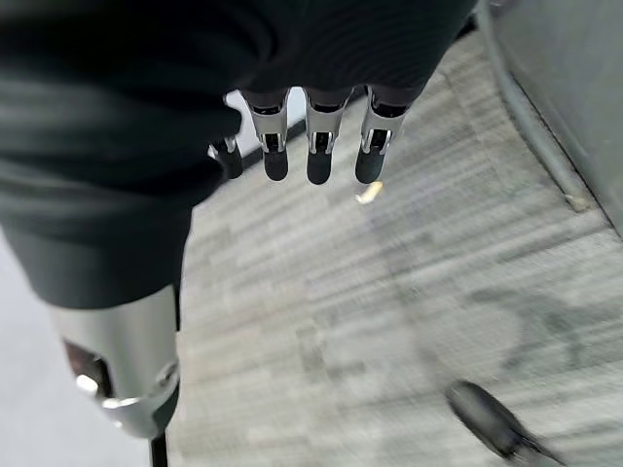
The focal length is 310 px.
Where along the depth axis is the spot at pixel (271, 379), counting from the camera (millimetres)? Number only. 730
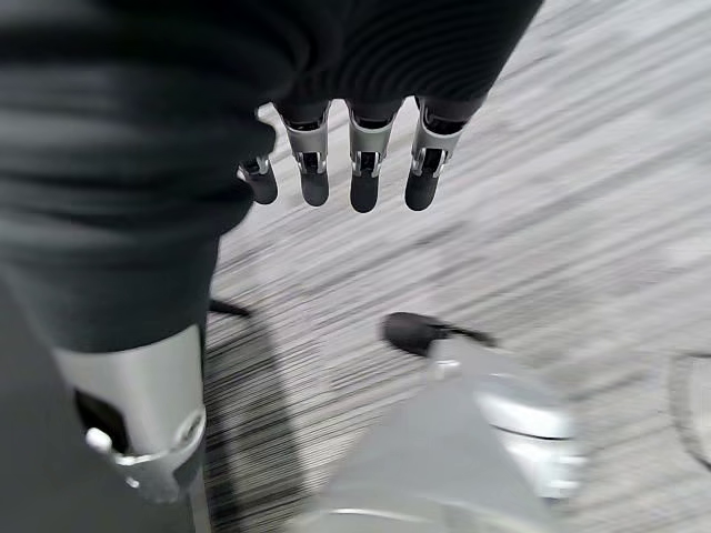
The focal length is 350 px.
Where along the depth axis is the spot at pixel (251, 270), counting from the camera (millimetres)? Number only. 755
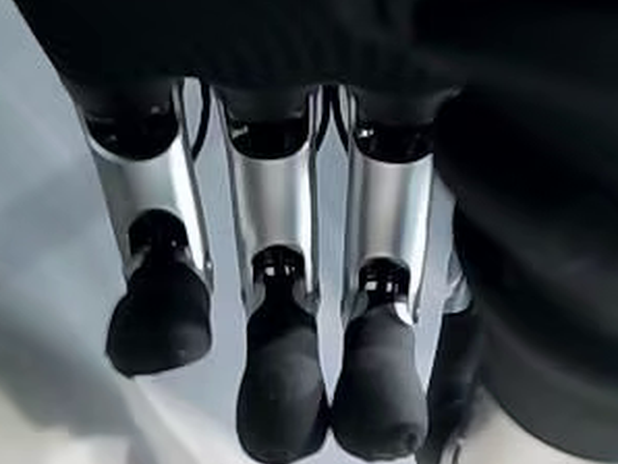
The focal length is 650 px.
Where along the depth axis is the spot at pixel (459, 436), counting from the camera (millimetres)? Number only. 116
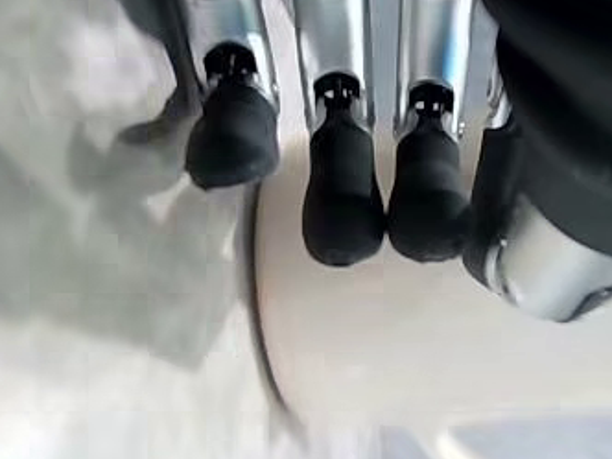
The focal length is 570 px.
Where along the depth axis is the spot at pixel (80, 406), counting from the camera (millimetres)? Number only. 89
